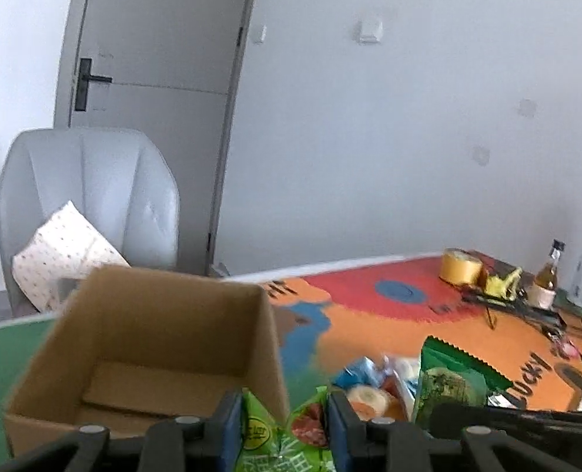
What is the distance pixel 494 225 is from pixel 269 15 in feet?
4.729

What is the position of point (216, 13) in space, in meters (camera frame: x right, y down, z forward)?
(-0.353, -1.104, 1.927)

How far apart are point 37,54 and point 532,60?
69.84 inches

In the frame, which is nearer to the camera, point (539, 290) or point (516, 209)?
point (539, 290)

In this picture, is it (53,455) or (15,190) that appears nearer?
(53,455)

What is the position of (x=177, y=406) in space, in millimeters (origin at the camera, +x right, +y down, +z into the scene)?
(-98, 143, 343)

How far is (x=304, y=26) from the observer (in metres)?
1.726

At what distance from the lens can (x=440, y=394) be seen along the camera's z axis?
194 mm

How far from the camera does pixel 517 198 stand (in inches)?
43.34

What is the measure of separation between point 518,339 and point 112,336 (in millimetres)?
587

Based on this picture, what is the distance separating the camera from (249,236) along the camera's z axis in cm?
209.7

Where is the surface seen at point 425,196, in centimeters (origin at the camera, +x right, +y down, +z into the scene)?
(42.4, -13.3, 134.0)

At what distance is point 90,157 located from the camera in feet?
3.397

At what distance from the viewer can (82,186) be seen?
3.354 ft

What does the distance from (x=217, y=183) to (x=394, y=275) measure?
1.616m

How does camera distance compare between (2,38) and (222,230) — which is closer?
(2,38)

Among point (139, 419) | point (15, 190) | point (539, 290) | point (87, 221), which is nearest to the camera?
point (139, 419)

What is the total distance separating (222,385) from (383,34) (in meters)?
1.407

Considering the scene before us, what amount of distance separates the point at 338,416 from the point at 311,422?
21mm

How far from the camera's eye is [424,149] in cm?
133.4

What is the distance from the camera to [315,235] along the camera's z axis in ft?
5.709

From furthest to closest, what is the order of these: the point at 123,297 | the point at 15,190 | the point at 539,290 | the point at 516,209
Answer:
the point at 516,209, the point at 15,190, the point at 539,290, the point at 123,297

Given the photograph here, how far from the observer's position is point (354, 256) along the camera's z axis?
1585 mm
